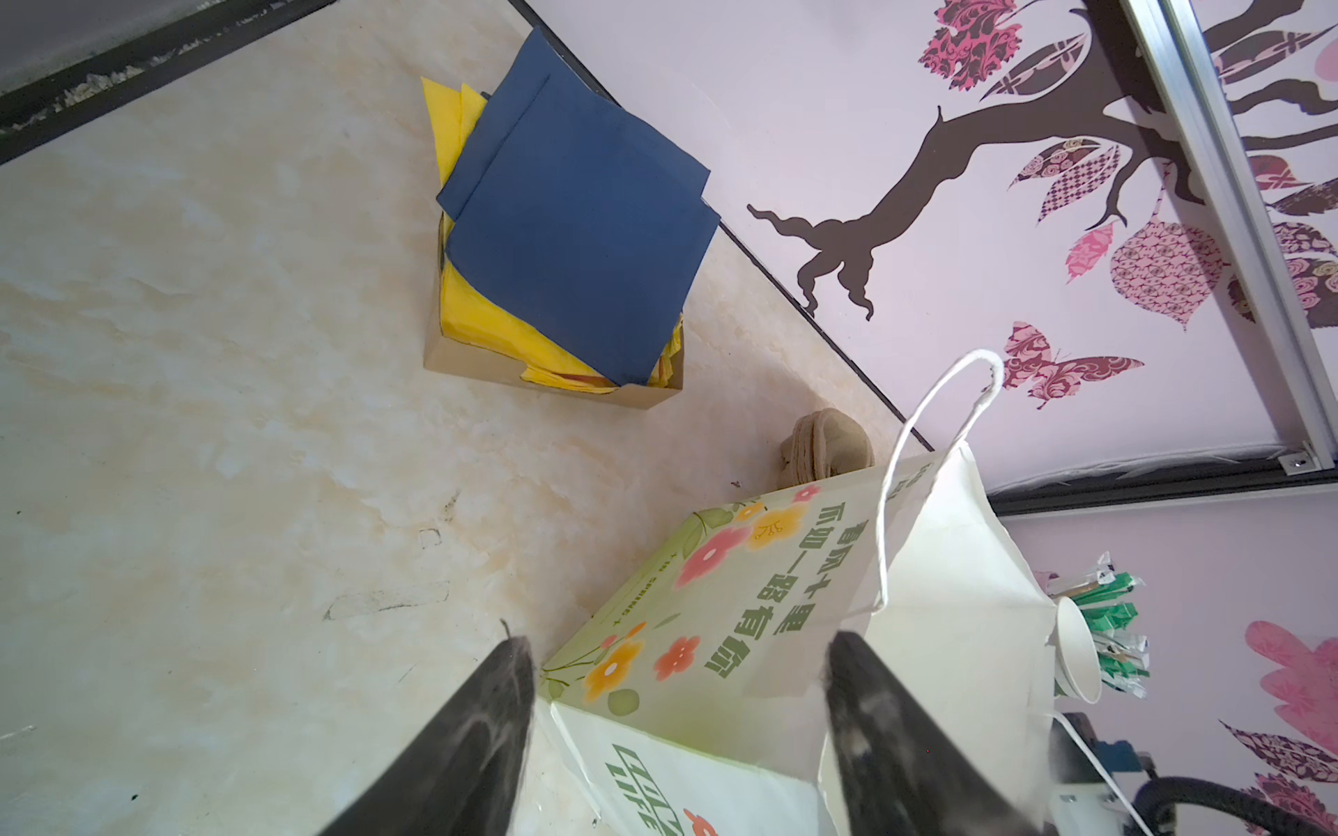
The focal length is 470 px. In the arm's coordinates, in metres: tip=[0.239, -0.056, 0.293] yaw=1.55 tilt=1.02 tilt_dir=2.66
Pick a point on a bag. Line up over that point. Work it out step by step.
Bag: pixel (759, 614)
Going straight down, the gripper lands at: (416, 630)
Error right in the picture ≈ 0.129 m
Error up in the picture ≈ 0.009 m
Picture right, in the arm's axes = (cos(yaw), sin(yaw)) = (cos(1.55), sin(1.55)) = (0.021, 1.000)
Picture up, in the arm's axes = (-sin(yaw), cos(yaw)) = (-1.000, 0.021)
Move = error right × picture right + error up × picture up = 0.129 × (0.021, 1.000) + 0.009 × (-1.000, 0.021) = (-0.006, 0.129) m
New position = tip + move = (0.239, -0.056) + (-0.006, 0.129) = (0.233, 0.073) m
Distance to move = √((-0.006)² + 0.129²) = 0.129 m
Lined up before moving (within 0.02 m)? 0.129 ≥ 0.02, so no
